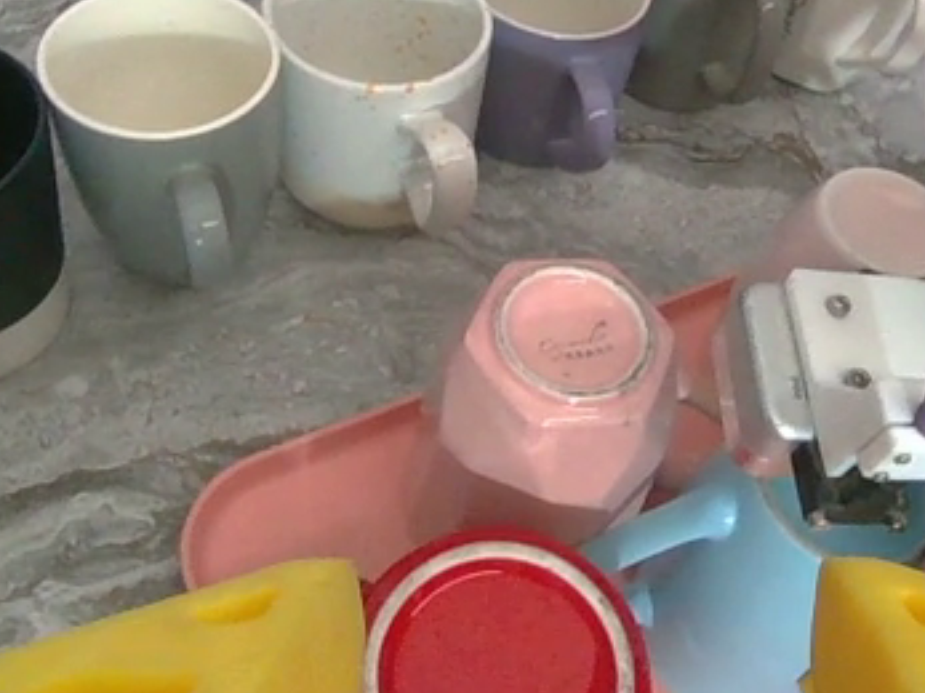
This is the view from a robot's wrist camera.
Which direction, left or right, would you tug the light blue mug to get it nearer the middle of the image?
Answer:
Left.
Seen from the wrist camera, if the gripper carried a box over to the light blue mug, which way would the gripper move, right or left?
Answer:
Right.
